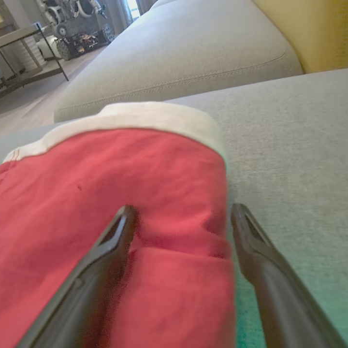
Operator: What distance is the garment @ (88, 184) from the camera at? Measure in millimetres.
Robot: 108 millimetres
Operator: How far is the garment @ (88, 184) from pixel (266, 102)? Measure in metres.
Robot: 0.19 metres
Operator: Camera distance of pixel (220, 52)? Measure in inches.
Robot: 19 inches
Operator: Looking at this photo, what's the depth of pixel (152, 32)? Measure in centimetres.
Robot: 72 centimetres
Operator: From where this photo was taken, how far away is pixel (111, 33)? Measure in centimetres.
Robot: 303 centimetres
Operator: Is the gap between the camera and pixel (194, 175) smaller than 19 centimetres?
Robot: Yes
